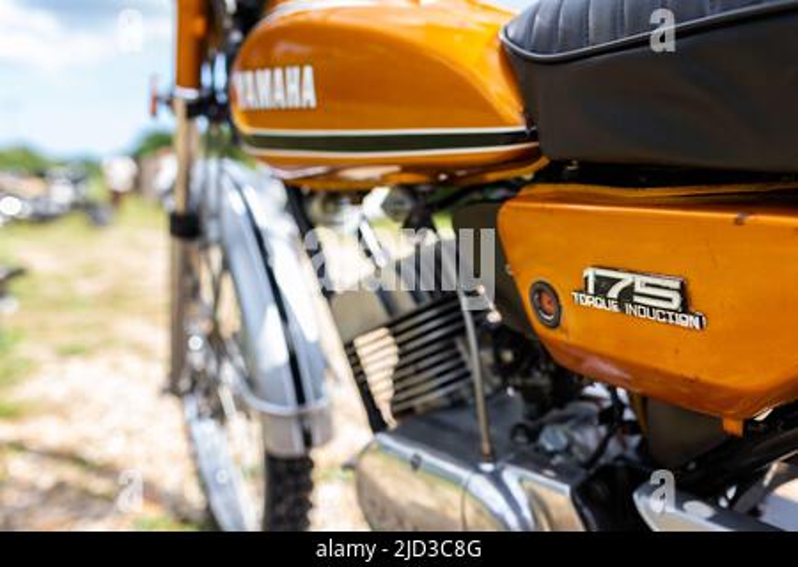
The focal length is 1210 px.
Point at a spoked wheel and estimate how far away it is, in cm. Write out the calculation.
Pixel: (233, 420)
Opposite edges: (201, 247), (261, 527)
Apparent span = √((261 − 201)² + (527 − 247)²) = 286 px
Real span ≈ 49.5 cm
Depth = focal length × real span ÷ apparent span = 1210 × 49.5 ÷ 286 = 209.4 cm
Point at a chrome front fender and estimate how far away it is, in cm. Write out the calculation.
Pixel: (272, 307)
Opposite edges: (233, 162), (304, 452)
Apparent span = √((304 − 233)² + (452 − 162)²) = 299 px
Real span ≈ 44.9 cm
Depth = focal length × real span ÷ apparent span = 1210 × 44.9 ÷ 299 = 181.7 cm
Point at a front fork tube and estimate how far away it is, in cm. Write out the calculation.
Pixel: (183, 247)
Opposite edges: (176, 392), (183, 98)
Apparent span = √((183 − 176)² + (392 − 98)²) = 294 px
Real span ≈ 53.9 cm
Depth = focal length × real span ÷ apparent span = 1210 × 53.9 ÷ 294 = 221.8 cm
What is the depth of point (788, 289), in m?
1.219
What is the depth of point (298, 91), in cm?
155.7
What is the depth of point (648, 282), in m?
1.300
